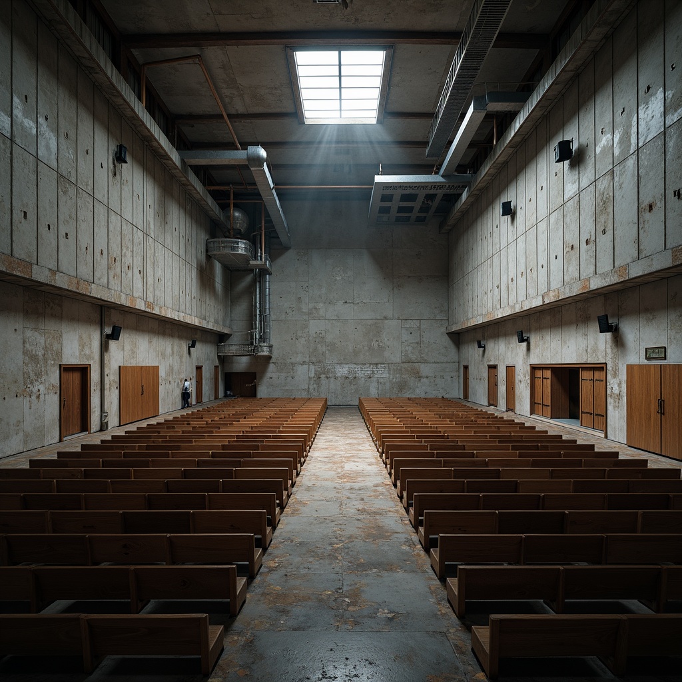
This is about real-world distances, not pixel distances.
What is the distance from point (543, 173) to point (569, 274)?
364cm

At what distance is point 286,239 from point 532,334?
559 inches

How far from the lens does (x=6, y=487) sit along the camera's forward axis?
561 cm

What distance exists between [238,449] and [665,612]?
6.42 metres

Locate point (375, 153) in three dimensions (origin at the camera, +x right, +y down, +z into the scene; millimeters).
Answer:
(1577, -8458, 21406)

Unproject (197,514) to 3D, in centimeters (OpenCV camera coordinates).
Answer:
(-128, 155, 424)

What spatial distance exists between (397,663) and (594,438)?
10.9 m

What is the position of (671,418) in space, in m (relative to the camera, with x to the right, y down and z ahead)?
(6.56, 1.54, 9.41)

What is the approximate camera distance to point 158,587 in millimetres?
2982

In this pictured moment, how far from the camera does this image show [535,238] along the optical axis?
14.7 meters

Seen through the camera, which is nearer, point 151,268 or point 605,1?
point 605,1

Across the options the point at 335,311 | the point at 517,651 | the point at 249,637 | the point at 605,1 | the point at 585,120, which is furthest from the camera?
the point at 335,311

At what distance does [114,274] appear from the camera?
43.6 feet

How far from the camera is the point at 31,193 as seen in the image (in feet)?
31.6

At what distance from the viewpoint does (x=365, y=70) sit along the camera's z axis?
15.6 m

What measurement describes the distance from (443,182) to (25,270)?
16.0 metres

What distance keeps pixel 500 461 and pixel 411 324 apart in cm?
1975

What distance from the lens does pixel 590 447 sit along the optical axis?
825cm

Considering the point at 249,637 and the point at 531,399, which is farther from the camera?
the point at 531,399

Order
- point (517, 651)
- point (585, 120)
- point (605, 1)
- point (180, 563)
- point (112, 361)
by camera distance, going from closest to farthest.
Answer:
1. point (517, 651)
2. point (180, 563)
3. point (605, 1)
4. point (585, 120)
5. point (112, 361)

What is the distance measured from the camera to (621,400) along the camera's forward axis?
36.6 ft

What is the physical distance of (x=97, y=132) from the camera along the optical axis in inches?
489
